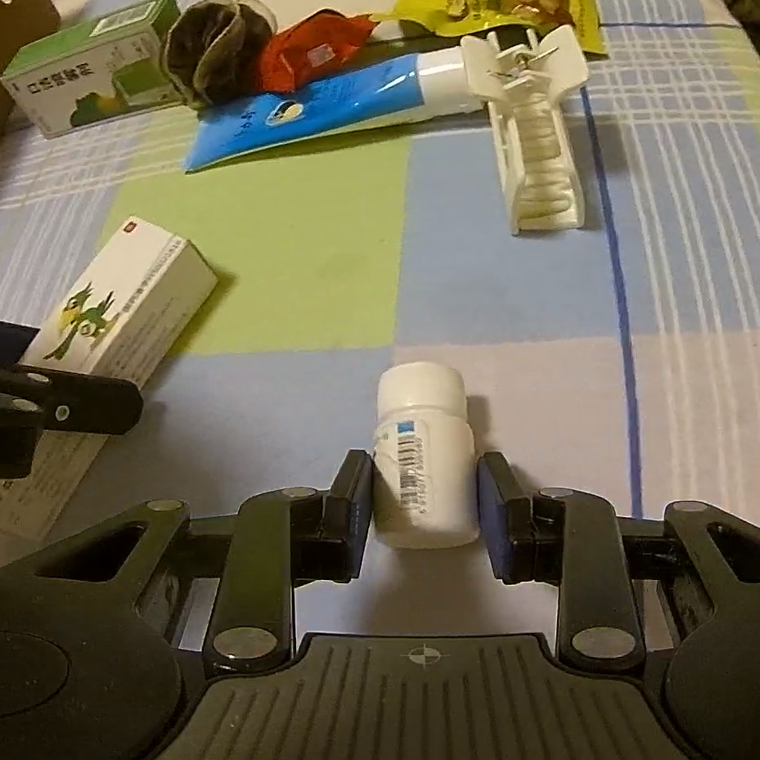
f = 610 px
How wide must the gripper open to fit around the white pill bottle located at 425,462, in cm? 2.3 cm
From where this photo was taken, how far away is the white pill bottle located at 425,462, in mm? 131 mm
